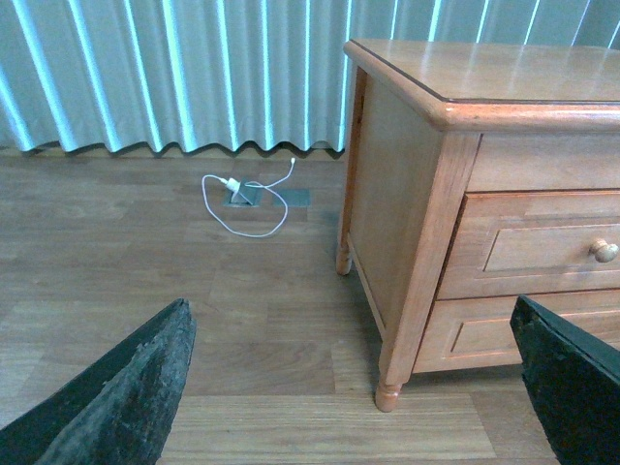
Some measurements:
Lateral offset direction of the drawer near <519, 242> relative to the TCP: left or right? From what I can see, right.
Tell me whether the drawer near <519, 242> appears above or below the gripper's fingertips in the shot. In the shot, the drawer near <519, 242> is above the gripper's fingertips.
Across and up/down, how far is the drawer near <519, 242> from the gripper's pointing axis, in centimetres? Shift 23.5 centimetres right and 15.9 centimetres down.
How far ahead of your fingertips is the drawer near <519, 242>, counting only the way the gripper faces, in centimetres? Around 30.6 centimetres forward.
